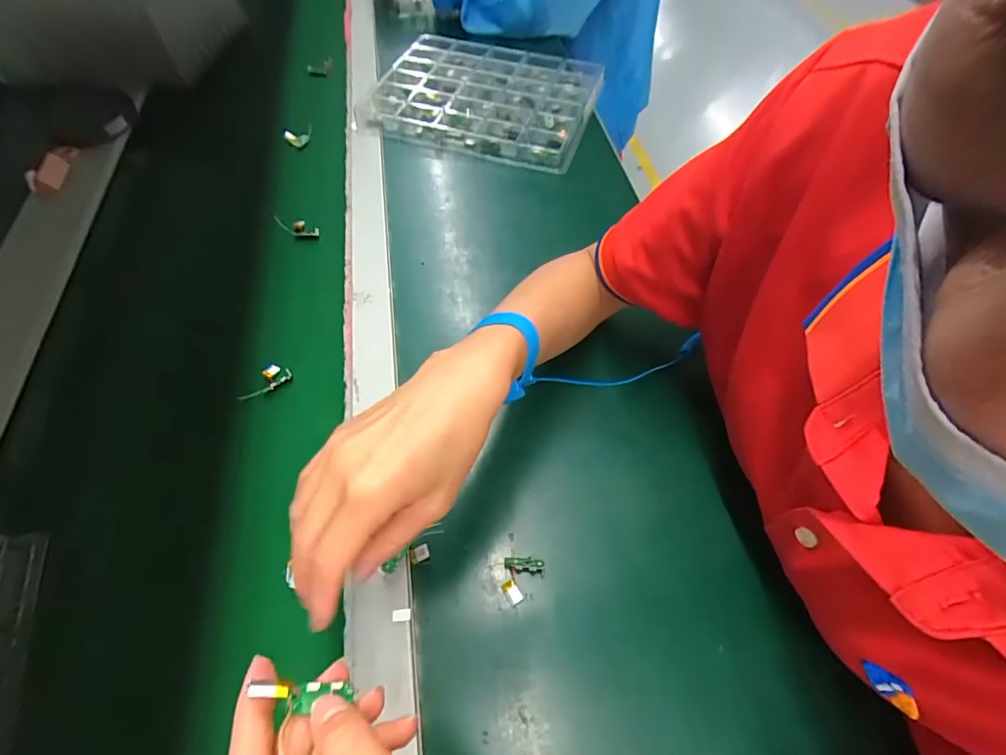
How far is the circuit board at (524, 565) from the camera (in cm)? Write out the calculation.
Opposite edges: (503, 563), (544, 566)
Physical span ≈ 3.0 cm
Span in the image = √((544 - 503)² + (566 - 563)²) = 41 px
Focal length ≈ 480 px
Depth = focal length · physical span / span in the image = 480 · 3.0 / 41 = 35.1 cm
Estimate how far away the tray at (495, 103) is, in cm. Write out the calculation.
Opposite edges: (377, 81), (588, 122)
Physical span ≈ 31.5 cm
Span in the image = √((588 - 377)² + (122 - 81)²) = 215 px
Depth = focal length · physical span / span in the image = 480 · 31.5 / 215 = 70.3 cm
